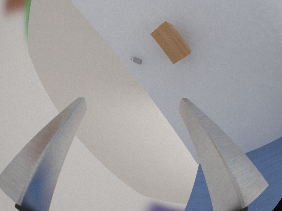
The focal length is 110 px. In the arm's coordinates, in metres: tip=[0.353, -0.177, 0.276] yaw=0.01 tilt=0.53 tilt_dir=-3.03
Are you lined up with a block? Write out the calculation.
Block: at (171, 42)
Going straight down, the gripper lands at: (173, 62)
Error right in the image ≈ 0.002 m
Error up in the image ≈ 0.056 m
Image right, in the arm's axes = (cos(yaw), sin(yaw)) = (cos(0.01), sin(0.01)) = (1.000, 0.010)
Image up, in the arm's axes = (-sin(yaw), cos(yaw)) = (-0.010, 1.000)
Move = error right × image right + error up × image up = 0.002 × (1.000, 0.010) + 0.056 × (-0.010, 1.000) = (0.001, 0.056) m
Goal = tip + move = (0.353, -0.177) + (0.001, 0.056) = (0.354, -0.121) m
Distance to move = √(0.001² + 0.056²) = 0.056 m
Lined up (within 0.02 m)? 0.056 ≥ 0.02, so no
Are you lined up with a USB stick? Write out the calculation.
USB stick: at (136, 60)
Going straight down, the gripper lands at: (173, 62)
Error right in the image ≈ -0.103 m
Error up in the image ≈ -0.009 m
Image right, in the arm's axes = (cos(yaw), sin(yaw)) = (cos(0.01), sin(0.01)) = (1.000, 0.010)
Image up, in the arm's axes = (-sin(yaw), cos(yaw)) = (-0.010, 1.000)
Move = error right × image right + error up × image up = -0.103 × (1.000, 0.010) + (-0.009) × (-0.010, 1.000) = (-0.103, -0.010) m
Goal = tip + move = (0.353, -0.177) + (-0.103, -0.010) = (0.250, -0.187) m
Distance to move = √((-0.103)² + (-0.010)²) = 0.103 m
Lined up (within 0.02 m)? 0.103 ≥ 0.02, so no
